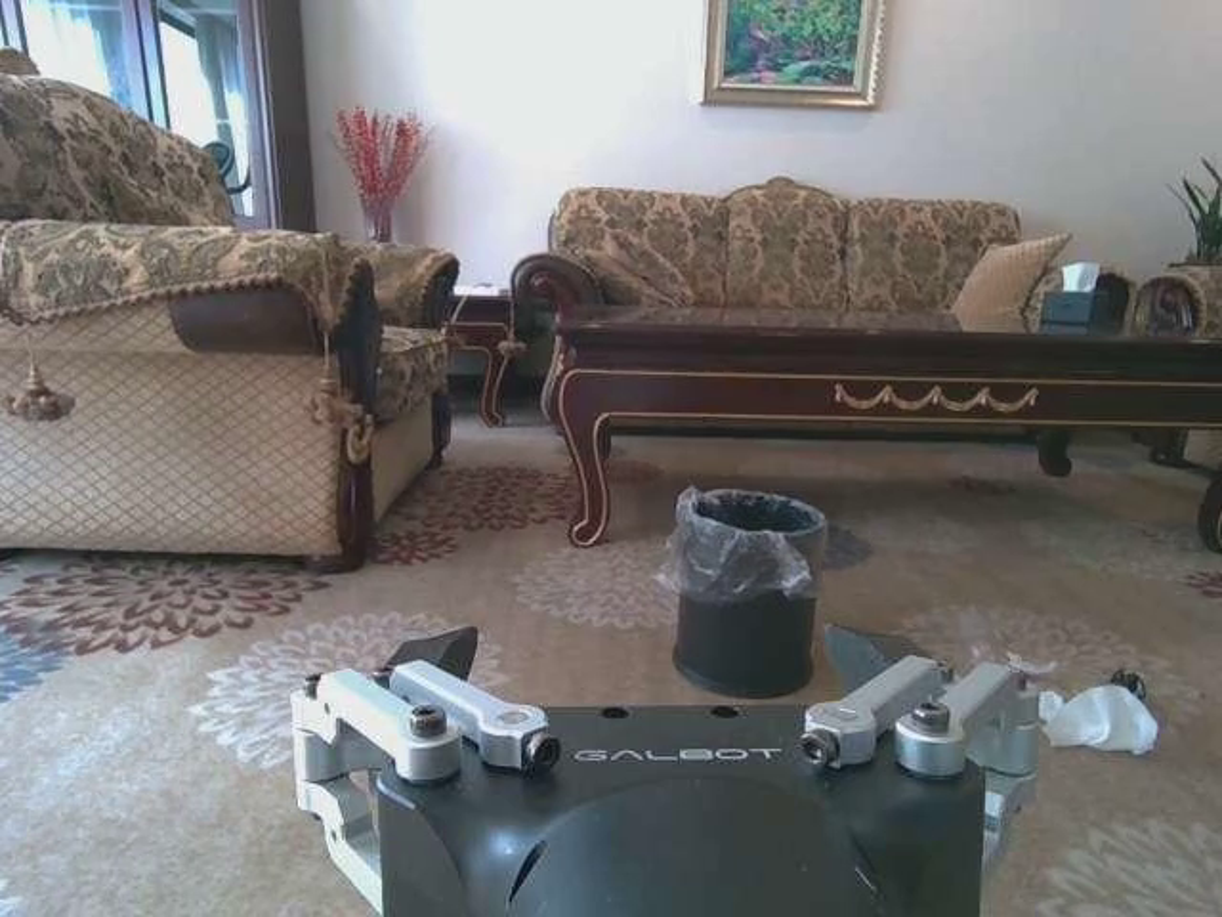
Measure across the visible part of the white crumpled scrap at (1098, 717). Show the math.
True size ≈ 9.0 cm
Opposite edges: (1096, 749), (1101, 684)
Apparent size = sqrt((1101 - 1096)^2 + (749 - 684)^2) = 65 px
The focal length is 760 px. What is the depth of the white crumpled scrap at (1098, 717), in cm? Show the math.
Distance = focal length * true size / apparent size = 760 * 9.0 / 65 = 105.2 cm
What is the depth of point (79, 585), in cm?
143.7
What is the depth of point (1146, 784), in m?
0.950
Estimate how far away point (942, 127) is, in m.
3.421
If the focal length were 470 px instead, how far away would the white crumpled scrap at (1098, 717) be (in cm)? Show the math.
Distance = focal length * true size / apparent size = 470 * 9.0 / 65 = 65.1 cm
